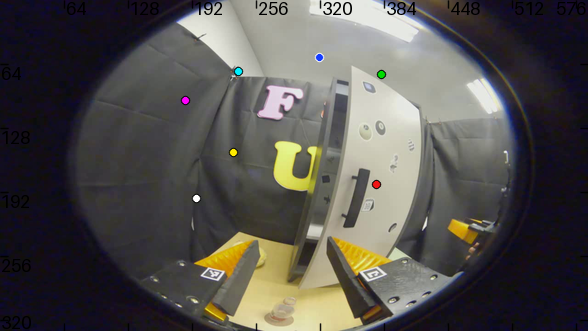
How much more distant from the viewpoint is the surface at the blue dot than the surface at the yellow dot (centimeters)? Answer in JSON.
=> {"value_cm": 75.7}
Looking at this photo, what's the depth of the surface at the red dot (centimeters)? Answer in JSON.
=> {"value_cm": 39.4}
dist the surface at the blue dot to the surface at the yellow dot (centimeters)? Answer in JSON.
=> {"value_cm": 214.9}
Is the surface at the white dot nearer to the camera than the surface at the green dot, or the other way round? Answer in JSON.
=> {"value": "surface at the white dot"}
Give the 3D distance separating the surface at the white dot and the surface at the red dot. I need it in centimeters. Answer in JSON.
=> {"value_cm": 108.7}
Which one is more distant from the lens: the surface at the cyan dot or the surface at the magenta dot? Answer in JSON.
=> {"value": "surface at the cyan dot"}
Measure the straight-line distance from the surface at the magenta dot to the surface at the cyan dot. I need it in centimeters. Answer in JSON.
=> {"value_cm": 74.1}
